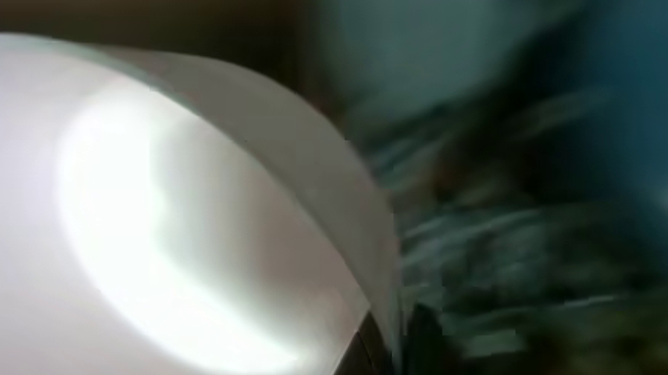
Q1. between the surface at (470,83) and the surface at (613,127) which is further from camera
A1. The surface at (470,83) is more distant.

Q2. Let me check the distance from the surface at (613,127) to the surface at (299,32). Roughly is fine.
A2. Around 19 cm, point to point.

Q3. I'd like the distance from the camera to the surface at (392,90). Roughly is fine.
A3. The depth is 31 cm.

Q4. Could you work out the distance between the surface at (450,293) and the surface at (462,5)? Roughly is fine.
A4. I'd say 18 cm.

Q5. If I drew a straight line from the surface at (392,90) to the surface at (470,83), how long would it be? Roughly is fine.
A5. Somewhere around 5 cm.

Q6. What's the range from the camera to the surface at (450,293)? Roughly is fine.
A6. The surface at (450,293) sits about 29 cm away.

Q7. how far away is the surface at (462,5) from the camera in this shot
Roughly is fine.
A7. Close to 31 cm.

